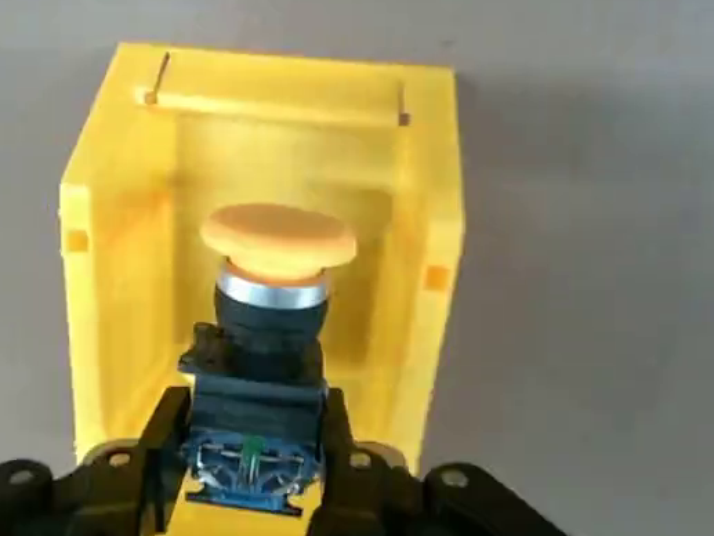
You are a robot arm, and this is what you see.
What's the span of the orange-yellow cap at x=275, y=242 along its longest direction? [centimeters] It's 3.6 cm long.
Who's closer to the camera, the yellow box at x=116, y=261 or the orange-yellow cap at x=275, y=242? The orange-yellow cap is closer.
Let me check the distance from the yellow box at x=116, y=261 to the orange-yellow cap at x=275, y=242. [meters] I'd say 0.073 m.
